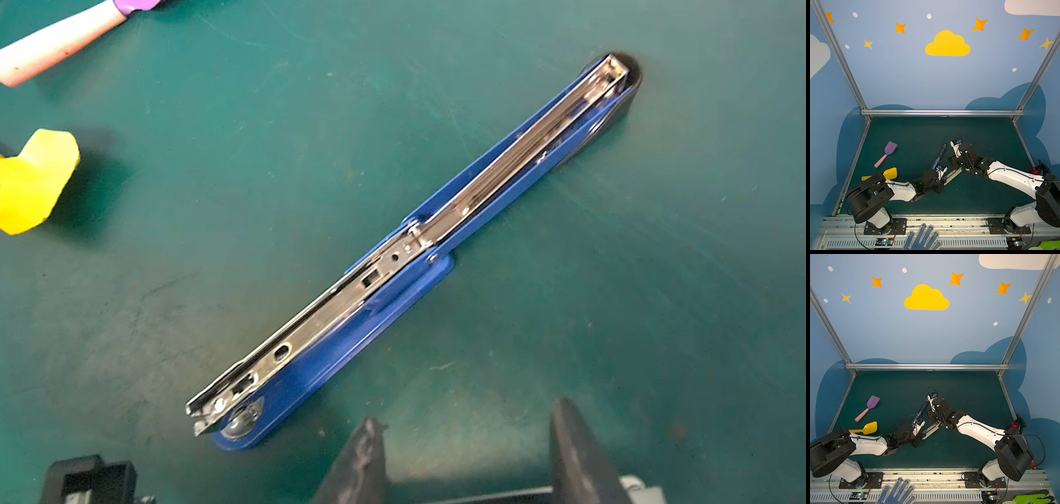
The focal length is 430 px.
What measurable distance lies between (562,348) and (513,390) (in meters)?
0.031

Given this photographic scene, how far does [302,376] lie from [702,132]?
0.804ft

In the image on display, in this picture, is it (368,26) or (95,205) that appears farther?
(95,205)

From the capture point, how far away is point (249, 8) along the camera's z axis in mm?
338

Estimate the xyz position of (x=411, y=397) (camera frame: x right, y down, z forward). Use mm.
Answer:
(6, 67, 233)

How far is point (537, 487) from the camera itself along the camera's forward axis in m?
0.204

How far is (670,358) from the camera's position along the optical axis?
0.642 ft

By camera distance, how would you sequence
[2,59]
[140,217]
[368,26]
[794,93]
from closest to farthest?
[794,93], [368,26], [140,217], [2,59]

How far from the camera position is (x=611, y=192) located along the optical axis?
0.218 meters

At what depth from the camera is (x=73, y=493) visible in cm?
16.7

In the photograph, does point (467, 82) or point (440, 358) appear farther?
point (467, 82)

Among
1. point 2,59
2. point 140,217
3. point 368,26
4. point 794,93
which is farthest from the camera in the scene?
point 2,59

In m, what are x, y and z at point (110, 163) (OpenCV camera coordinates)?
(-0.214, -0.065, 0.343)

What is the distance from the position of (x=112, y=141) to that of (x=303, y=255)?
0.641 feet

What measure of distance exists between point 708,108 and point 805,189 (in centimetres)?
5.9

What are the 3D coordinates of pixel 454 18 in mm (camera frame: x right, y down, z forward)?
(36, -150, 274)

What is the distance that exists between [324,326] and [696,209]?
0.196 m

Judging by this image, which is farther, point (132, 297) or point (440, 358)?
point (132, 297)

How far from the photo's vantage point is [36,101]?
0.389m

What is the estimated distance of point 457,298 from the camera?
0.235 m

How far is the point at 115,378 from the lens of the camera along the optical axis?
296mm

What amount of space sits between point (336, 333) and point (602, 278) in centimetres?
13.9

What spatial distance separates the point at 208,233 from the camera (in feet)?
0.979
